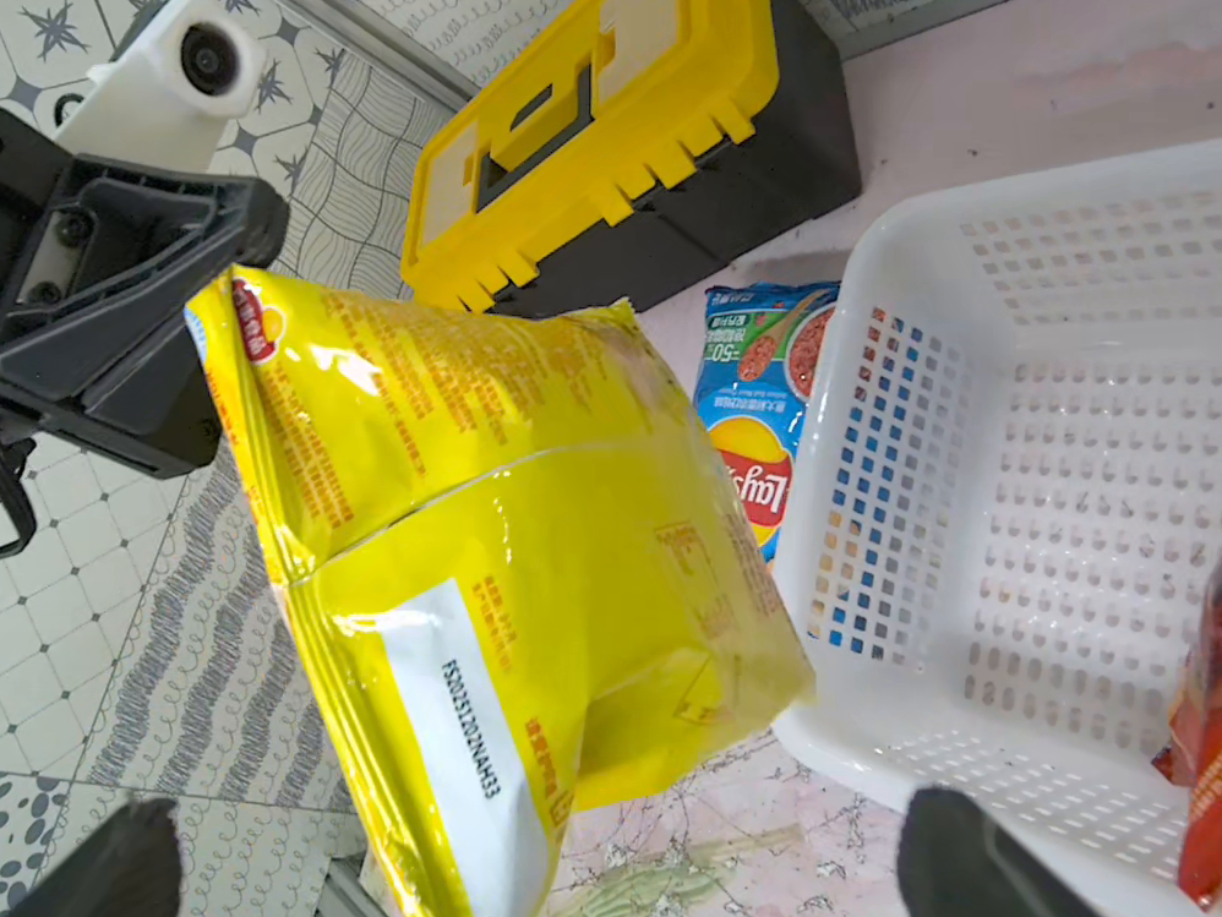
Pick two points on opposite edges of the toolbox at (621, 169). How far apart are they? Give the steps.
True size: about 21.7 cm
Edge pixels: (544, 30), (687, 286)
Size in the image = sqrt((687 - 544)^2 + (286 - 30)^2) = 293 px
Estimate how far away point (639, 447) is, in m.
0.226
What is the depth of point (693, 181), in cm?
54.2
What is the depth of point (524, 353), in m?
0.216
